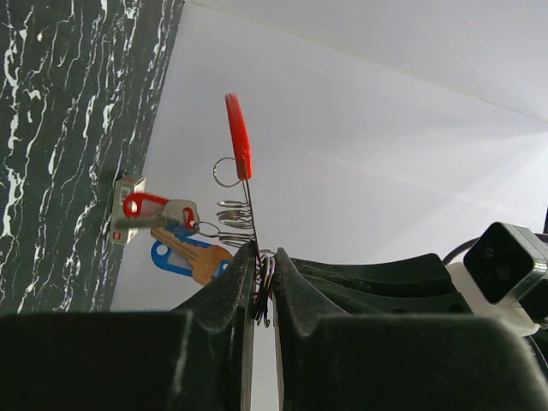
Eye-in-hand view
(1) Can you tell how far the surface at (240,266) is from the camera? In inches, please. Just the number.
Solution: 4.3
(2) Of the surface at (536,240) and the surface at (468,45), which sits deeper in the scene?
Solution: surface at (468,45)
(3) Camera distance of the surface at (33,215)? In inches, please. Just the number.
Solution: 13.3
(4) What's the depth to the surface at (144,287)? In inches, please. Just the number.
Solution: 29.6
(5) For my depth test, please say which of the surface at (26,250) and the surface at (209,133) is the farther object.
Solution: surface at (209,133)
(6) How far is the surface at (468,45) to the surface at (209,133)? In inches, please. Just the number.
Solution: 21.4
(7) how far is the surface at (240,266) from the surface at (33,215) in real life
In inches, please. Just the number.
Solution: 12.7
